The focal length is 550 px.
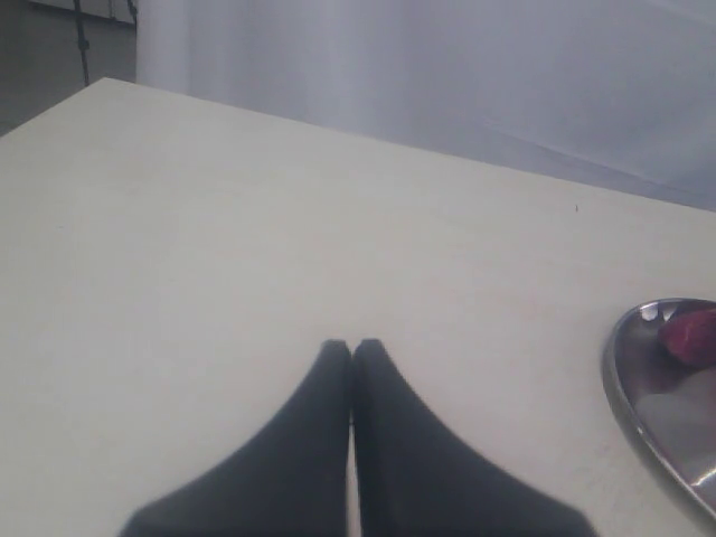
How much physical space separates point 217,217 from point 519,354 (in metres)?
0.270

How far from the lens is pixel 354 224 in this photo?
506mm

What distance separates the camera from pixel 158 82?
883mm

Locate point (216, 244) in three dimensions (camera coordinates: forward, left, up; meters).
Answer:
(0.444, 0.112, -0.001)

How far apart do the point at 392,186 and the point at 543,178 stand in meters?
0.209

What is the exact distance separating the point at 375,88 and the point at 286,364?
68.9 centimetres

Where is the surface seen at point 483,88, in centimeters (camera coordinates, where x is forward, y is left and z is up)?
(94.7, -21.9, 26.5)

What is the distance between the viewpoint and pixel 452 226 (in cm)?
53.6

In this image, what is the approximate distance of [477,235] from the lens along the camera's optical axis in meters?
0.530

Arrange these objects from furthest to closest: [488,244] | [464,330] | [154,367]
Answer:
[488,244], [464,330], [154,367]

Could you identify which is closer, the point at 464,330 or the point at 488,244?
the point at 464,330

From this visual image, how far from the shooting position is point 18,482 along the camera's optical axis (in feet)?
0.873

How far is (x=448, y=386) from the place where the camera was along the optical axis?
0.361 m

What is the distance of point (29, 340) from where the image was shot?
0.336 m

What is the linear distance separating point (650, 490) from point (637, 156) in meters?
0.810

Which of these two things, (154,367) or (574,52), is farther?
(574,52)

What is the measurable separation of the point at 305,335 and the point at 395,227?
0.173 m

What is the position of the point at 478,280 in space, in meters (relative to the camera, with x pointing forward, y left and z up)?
(0.468, -0.104, -0.031)

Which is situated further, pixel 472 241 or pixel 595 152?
pixel 595 152

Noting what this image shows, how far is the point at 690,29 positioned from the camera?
0.879 m

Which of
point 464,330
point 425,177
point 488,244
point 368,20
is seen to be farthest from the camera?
point 368,20

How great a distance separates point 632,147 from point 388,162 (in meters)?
0.588

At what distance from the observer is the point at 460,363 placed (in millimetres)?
382
